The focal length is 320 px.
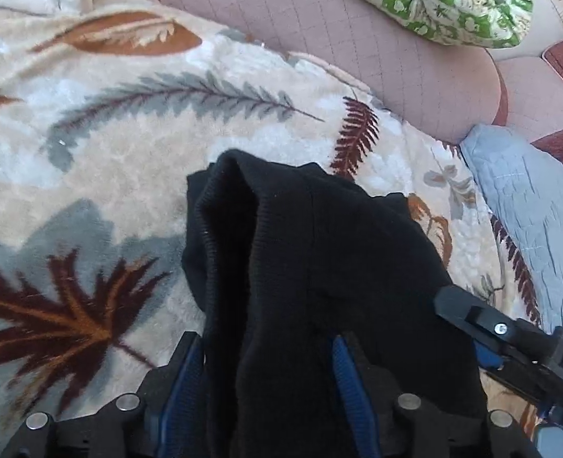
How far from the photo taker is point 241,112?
10.40 inches

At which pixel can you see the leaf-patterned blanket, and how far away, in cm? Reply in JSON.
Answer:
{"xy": [9, 164], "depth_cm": 13.7}

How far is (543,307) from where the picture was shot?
33.7cm

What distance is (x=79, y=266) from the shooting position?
0.139 m

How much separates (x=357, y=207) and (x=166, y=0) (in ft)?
1.208

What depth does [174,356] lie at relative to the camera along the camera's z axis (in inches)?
3.69

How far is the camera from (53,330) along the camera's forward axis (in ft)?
0.382

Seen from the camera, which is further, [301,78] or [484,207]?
[484,207]

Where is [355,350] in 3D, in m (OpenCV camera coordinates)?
(0.025, 0.040, 0.100)

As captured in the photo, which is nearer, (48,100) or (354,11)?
(48,100)

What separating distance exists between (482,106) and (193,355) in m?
0.644

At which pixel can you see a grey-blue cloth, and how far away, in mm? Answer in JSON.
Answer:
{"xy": [532, 217], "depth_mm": 400}

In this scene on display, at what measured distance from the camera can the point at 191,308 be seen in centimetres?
16.1

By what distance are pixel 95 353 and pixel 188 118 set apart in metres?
0.176

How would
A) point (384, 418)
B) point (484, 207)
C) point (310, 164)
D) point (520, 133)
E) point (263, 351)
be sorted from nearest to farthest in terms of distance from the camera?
point (384, 418) < point (263, 351) < point (310, 164) < point (484, 207) < point (520, 133)

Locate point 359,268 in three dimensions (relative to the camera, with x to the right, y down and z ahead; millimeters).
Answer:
(37, 18, 150)

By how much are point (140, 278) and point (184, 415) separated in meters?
0.093

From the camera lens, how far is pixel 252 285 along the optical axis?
0.110m

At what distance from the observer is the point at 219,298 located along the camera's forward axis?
0.117 metres

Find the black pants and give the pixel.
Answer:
(323, 280)
